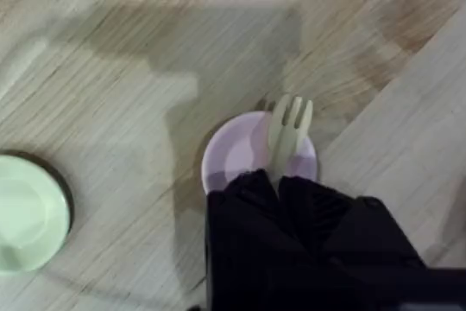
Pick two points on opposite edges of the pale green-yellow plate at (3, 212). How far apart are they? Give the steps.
Real size ≈ 7.9 cm
Edge pixels: (3, 155), (3, 275)
Apparent size = 275 - 155 = 120 px
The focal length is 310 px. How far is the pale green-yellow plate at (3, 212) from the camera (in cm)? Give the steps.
Distance from the camera = focal length * real size / apparent size = 310 * 7.9 / 120 = 20.4 cm
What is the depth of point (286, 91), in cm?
21.6
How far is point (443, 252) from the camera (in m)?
0.249
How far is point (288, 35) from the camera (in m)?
0.210
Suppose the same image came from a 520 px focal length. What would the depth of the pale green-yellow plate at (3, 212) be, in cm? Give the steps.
Distance from the camera = focal length * real size / apparent size = 520 * 7.9 / 120 = 34.2 cm
